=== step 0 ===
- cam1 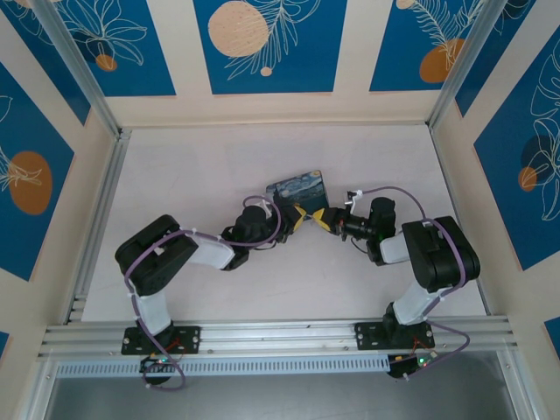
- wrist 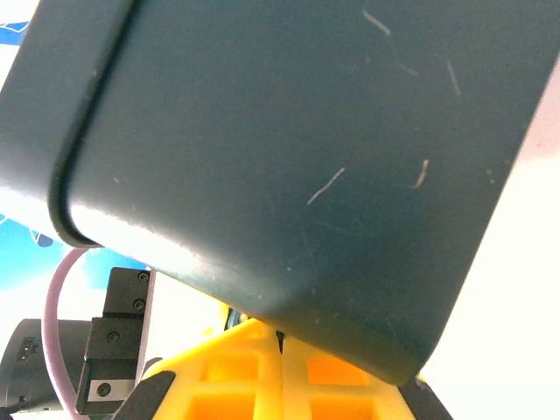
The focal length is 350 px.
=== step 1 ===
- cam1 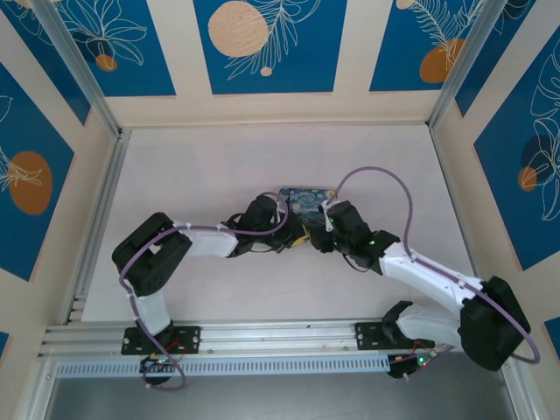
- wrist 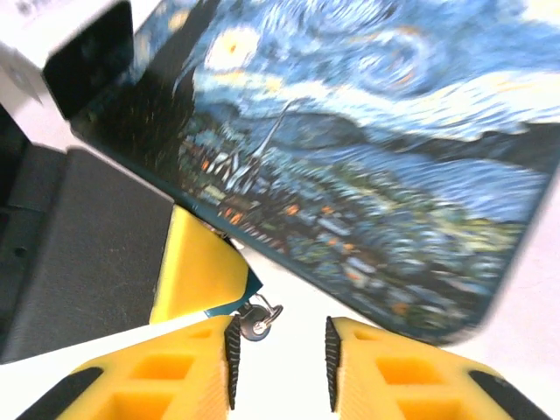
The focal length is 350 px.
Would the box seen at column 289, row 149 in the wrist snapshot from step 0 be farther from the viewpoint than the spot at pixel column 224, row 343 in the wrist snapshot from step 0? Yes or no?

no

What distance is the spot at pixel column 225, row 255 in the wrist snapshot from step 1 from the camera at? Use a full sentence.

In camera coordinates, the spot at pixel column 225, row 255 in the wrist snapshot from step 1 has a depth of 117 mm.

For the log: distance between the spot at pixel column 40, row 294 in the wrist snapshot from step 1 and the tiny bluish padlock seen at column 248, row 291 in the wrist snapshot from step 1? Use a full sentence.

The straight-line distance between the spot at pixel column 40, row 294 in the wrist snapshot from step 1 and the tiny bluish padlock seen at column 248, row 291 in the wrist snapshot from step 1 is 66 mm.

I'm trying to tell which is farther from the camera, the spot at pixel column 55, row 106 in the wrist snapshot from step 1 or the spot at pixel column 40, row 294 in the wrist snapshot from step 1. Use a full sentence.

Of the two, the spot at pixel column 55, row 106 in the wrist snapshot from step 1 and the spot at pixel column 40, row 294 in the wrist snapshot from step 1, the farther is the spot at pixel column 55, row 106 in the wrist snapshot from step 1.

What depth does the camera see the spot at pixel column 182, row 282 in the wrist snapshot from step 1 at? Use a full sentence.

The spot at pixel column 182, row 282 in the wrist snapshot from step 1 has a depth from the camera of 100 mm.

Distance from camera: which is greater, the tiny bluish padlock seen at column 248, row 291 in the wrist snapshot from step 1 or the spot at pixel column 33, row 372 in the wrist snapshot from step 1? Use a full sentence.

Between the tiny bluish padlock seen at column 248, row 291 in the wrist snapshot from step 1 and the spot at pixel column 33, row 372 in the wrist snapshot from step 1, the greater distance from the camera belongs to the spot at pixel column 33, row 372 in the wrist snapshot from step 1.

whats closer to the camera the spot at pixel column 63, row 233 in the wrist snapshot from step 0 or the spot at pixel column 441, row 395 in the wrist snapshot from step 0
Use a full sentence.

For the spot at pixel column 63, row 233 in the wrist snapshot from step 0 versus the spot at pixel column 441, row 395 in the wrist snapshot from step 0, closer to the camera is the spot at pixel column 63, row 233 in the wrist snapshot from step 0.

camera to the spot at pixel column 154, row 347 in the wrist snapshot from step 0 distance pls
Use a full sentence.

The spot at pixel column 154, row 347 in the wrist snapshot from step 0 is at a depth of 120 mm.

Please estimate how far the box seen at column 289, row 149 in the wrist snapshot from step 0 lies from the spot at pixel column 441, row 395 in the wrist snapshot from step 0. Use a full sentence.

distance from the box seen at column 289, row 149 in the wrist snapshot from step 0 to the spot at pixel column 441, row 395 in the wrist snapshot from step 0 is roughly 187 mm

